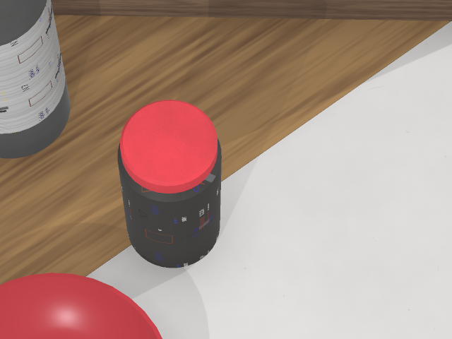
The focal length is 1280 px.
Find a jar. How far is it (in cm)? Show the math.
Location: (171, 182)
Endpoints: (121, 183), (220, 183)
Size in the image = 220 - 121 = 99 px
True size: about 6.6 cm
Distance = focal length * true size / size in the image = 1280 * 6.6 / 99 = 85.3 cm
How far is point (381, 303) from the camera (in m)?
0.92
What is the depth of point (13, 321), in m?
0.89
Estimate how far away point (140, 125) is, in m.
0.82
